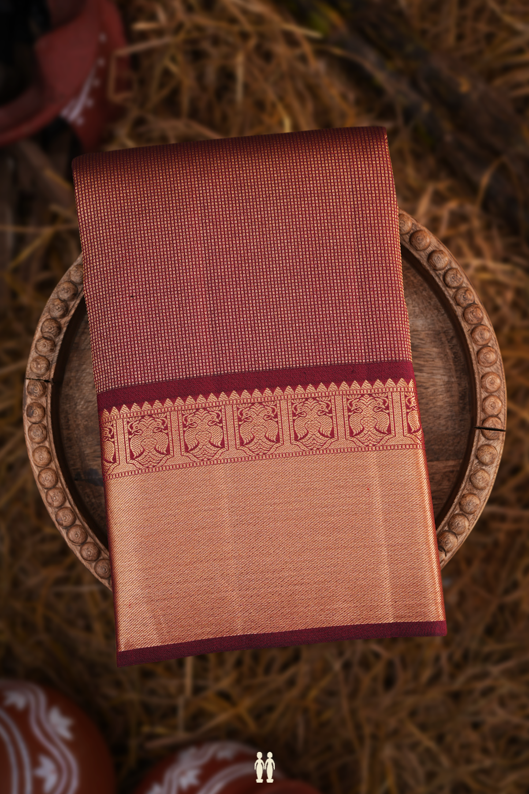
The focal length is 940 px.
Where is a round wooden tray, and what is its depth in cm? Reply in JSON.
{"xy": [436, 368], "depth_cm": 74.9}
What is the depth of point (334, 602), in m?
0.64
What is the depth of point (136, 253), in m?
0.64
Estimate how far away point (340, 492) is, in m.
0.63
